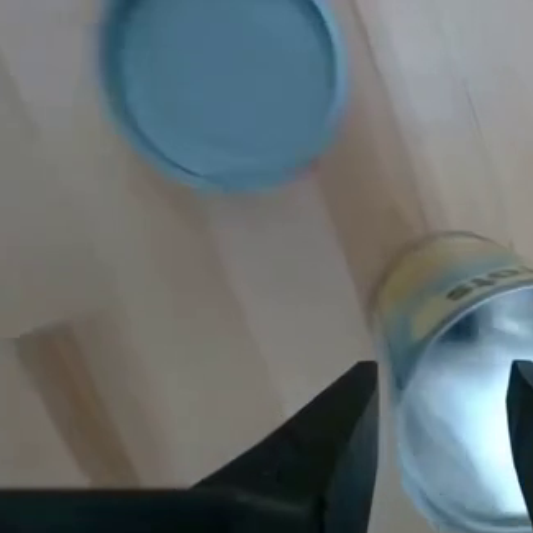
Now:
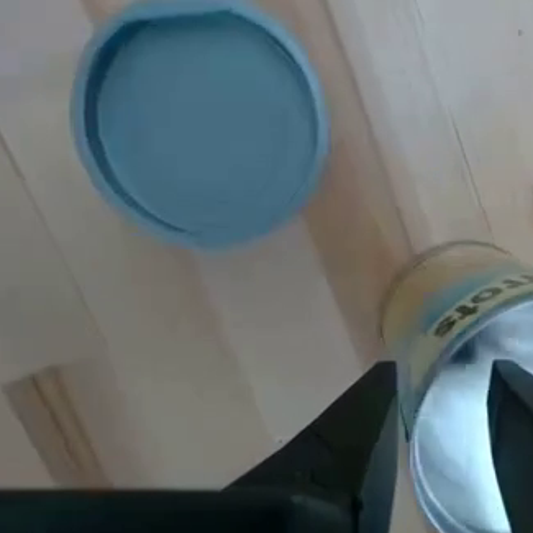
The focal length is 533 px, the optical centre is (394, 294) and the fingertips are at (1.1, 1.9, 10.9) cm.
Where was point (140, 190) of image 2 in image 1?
[154, 129]
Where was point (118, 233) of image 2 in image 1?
[133, 178]
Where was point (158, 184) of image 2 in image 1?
[175, 122]
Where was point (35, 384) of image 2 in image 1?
[46, 340]
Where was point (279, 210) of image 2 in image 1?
[292, 163]
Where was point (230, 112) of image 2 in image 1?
[252, 56]
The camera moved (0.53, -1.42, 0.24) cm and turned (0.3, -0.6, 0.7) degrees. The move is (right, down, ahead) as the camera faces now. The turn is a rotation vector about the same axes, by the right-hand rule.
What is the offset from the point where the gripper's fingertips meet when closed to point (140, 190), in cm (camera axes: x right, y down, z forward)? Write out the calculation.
Same point in image 1: (154, 129)
Lens distortion: small
Without the rotation = (154, 129) rotated by (-0.3, 0.6, -0.7) degrees = (159, 136)
Shift in y = 136 - 190 = -54 px
Pixels from centre = 136 - 294 = -158 px
Depth = (focal length * move down - pixels from centre * move ahead) / shift = (533 * (-1.42) - (-158) * 0.24) / (-54) = (-756.86 - (-37.92)) / (-54) = -718.94 / (-54) = 13.3 cm
Right of the camera = (x - centre x) * depth / focal length = (140 - 394) * 13.3 / 533 = -6.3 cm
Down from the camera = (y - centre y) * depth / focal length = (190 - 294) * 13.3 / 533 = -2.6 cm
From the fingertips = (right, down, depth) - fingertips = (-6.3, -2.6, 13.3) - (1.1, 1.9, 10.9) = (-7.4, -4.5, 2.4) cm
Between the fingers? no
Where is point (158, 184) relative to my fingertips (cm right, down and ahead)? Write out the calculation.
Same point in image 1: (175, 122)
Lens distortion: small
Without the rotation = (175, 122) rotated by (-0.3, 0.6, -0.7) degrees = (180, 128)
Shift in y = 128 - 184 = -56 px
Pixels from centre = 128 - 294 = -166 px
Depth = (focal length * move down - pixels from centre * move ahead) / shift = (533 * (-1.42) - (-166) * 0.24) / (-56) = (-756.86 - (-39.84)) / (-56) = -717.02 / (-56) = 12.8 cm
Right of the camera = (x - centre x) * depth / focal length = (158 - 394) * 12.8 / 533 = -5.7 cm
Down from the camera = (y - centre y) * depth / focal length = (184 - 294) * 12.8 / 533 = -2.6 cm
From the fingertips = (right, down, depth) - fingertips = (-5.7, -2.6, 12.8) - (1.1, 1.9, 10.9) = (-6.8, -4.5, 1.9) cm
Between the fingers? no
